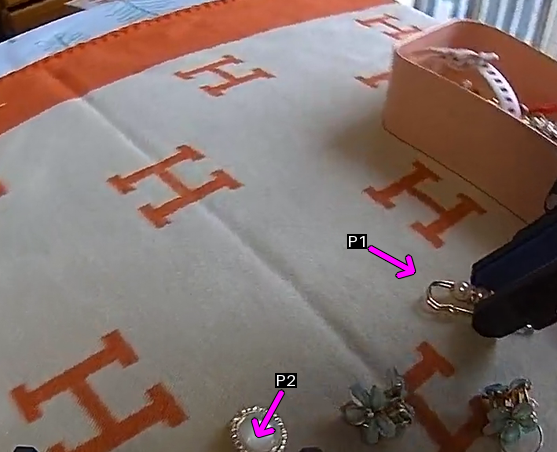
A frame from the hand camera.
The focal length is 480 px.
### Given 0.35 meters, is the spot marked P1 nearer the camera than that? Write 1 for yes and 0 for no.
1

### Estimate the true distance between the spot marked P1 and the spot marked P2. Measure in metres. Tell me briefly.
Straight-line distance, the spot marked P1 to the spot marked P2: 0.094 meters.

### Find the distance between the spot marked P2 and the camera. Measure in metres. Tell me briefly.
From the viewpoint of this photo, the spot marked P2 is 0.141 meters away.

